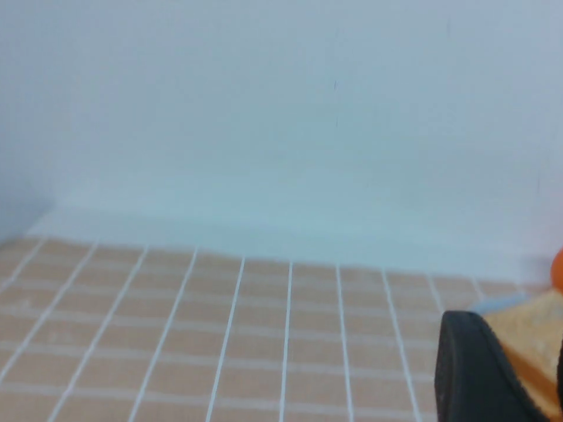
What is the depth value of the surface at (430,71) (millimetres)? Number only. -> 510
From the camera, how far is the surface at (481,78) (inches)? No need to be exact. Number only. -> 20
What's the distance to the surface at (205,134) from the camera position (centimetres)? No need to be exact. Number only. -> 55
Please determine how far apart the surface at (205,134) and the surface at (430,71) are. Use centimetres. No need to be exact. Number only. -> 23
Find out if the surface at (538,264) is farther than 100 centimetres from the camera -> no
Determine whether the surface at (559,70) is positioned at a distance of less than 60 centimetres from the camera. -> yes
